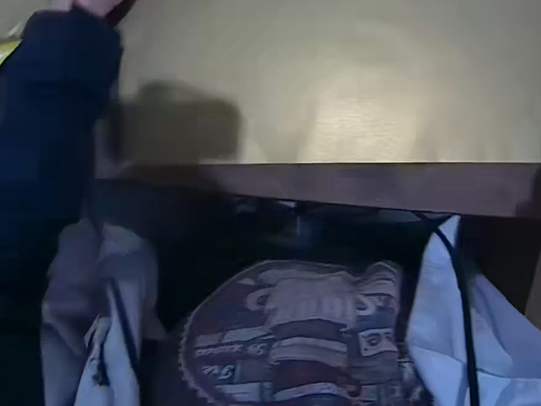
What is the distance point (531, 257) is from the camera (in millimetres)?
493

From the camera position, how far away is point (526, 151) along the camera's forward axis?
12.56 inches

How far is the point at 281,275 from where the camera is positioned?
286 millimetres

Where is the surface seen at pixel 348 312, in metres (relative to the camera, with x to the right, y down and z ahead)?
(0.045, 0.065, 0.217)

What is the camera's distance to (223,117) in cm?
32.0

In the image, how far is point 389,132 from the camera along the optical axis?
1.059ft

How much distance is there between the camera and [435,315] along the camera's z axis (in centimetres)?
21.8

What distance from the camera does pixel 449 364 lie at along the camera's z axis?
0.174 m

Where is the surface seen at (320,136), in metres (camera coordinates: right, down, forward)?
(0.043, -0.057, 0.323)

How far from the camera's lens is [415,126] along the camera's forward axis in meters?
0.322

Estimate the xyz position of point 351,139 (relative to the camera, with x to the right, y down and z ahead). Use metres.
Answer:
(0.070, -0.055, 0.323)

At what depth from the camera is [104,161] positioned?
321mm
